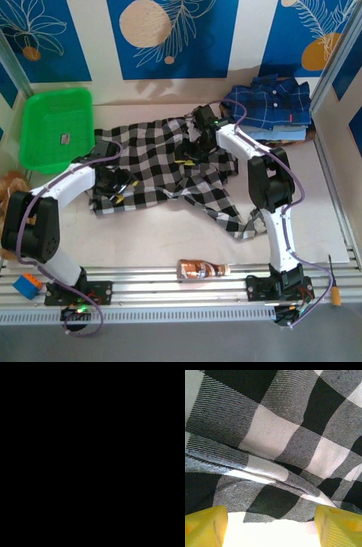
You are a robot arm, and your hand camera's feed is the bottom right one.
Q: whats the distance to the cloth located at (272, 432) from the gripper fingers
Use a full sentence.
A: Distance from the claw tips to the cloth located at (272, 432) is estimated at 59 mm.
